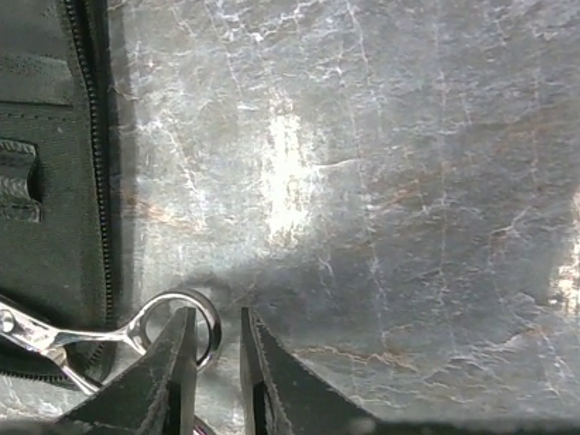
Farther one, the spot at pixel x=246, y=167 or the outer scissors @ x=6, y=319? Tell me briefly.
The outer scissors @ x=6, y=319 is the farther one.
Quick one: the spot at pixel x=342, y=188 nearer the lens than the spot at pixel x=93, y=377?
yes
Which of the spot at pixel x=404, y=339 or the spot at pixel x=124, y=324 is the shorter distance from the camera? Tell me briefly.
The spot at pixel x=404, y=339, it seems.
Which of these two is further from the camera: the spot at pixel x=99, y=147, the spot at pixel x=421, y=37? Tell me briefly.
I think the spot at pixel x=99, y=147.
How far from the outer scissors @ x=6, y=319 is the spot at pixel x=93, y=377? Tell me briefly.
Estimated: 3.5 cm.
